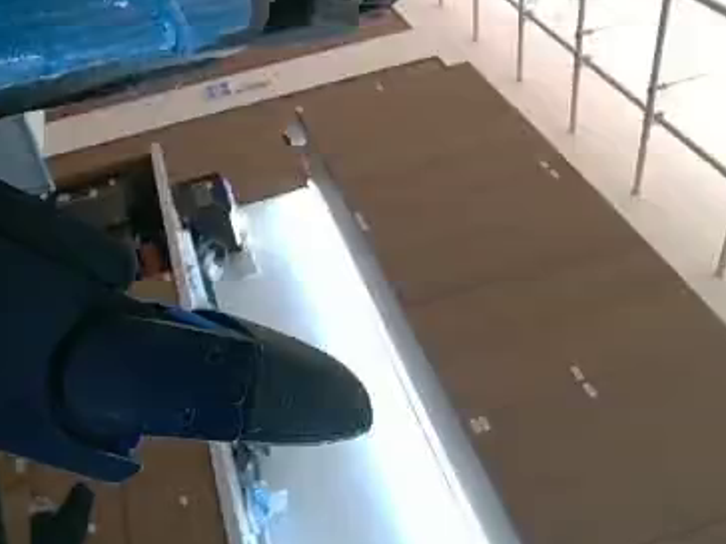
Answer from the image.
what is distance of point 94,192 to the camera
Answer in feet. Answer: 10.5
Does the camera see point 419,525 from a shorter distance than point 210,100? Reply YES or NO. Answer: YES
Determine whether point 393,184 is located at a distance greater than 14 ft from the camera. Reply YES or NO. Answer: NO
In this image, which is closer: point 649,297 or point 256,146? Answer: point 649,297
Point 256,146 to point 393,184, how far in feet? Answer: 2.2
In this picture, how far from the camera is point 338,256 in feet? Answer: 9.6
